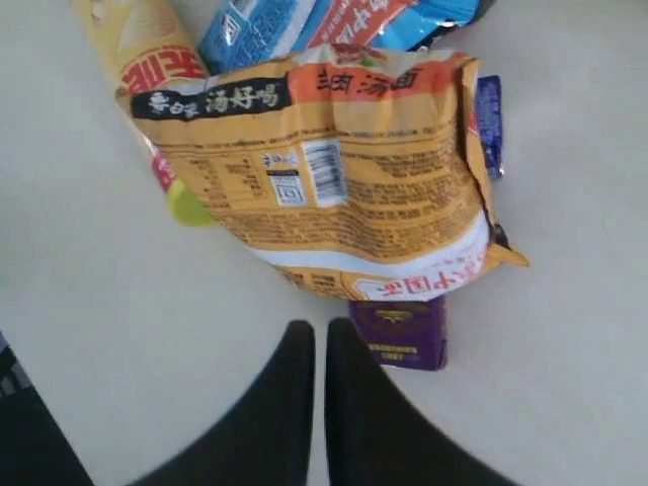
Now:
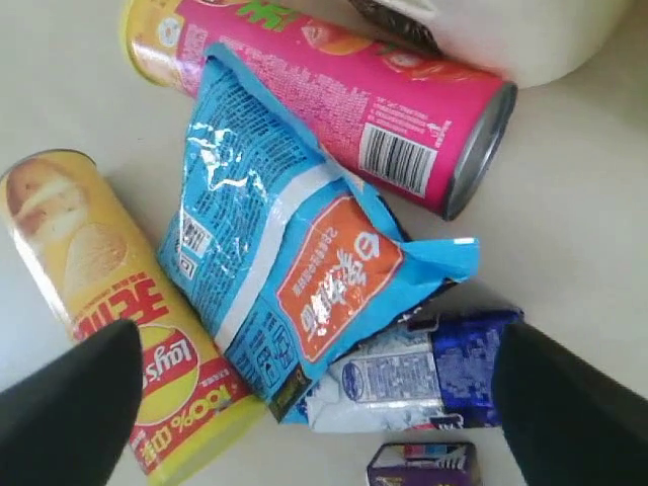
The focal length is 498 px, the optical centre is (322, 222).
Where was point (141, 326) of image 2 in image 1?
[183, 78]
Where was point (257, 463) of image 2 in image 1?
hidden
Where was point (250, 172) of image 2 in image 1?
out of view
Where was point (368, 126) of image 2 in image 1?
out of view
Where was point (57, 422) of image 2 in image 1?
on the gripper
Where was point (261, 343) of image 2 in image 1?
hidden
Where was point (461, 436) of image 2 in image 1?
hidden
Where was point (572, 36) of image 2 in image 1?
out of view
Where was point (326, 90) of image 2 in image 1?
out of view
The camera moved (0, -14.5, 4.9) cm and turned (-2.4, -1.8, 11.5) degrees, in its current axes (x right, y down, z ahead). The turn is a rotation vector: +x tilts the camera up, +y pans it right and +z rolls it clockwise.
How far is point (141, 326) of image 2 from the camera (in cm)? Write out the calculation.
Match in image 1: (183, 78)
Lens distortion: small
Corrected for the turn = (183, 78) rotated by (2.4, 1.8, -11.5) degrees = (170, 86)
Disparity in y = 86 - 326 = -240 px
Pixels from centre = 86 - 222 = -136 px
Depth = (focal length × move down - pixels from centre × move ahead) / disparity = (498 × (-14.5) - (-136) × 4.9) / (-240) = (-7221 - (-666.4)) / (-240) = -6554.6 / (-240) = 27.3 cm
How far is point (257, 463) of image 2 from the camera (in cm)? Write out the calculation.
Match in image 1: hidden, so can't triangulate
Depth by eye ≈ 30.2 cm
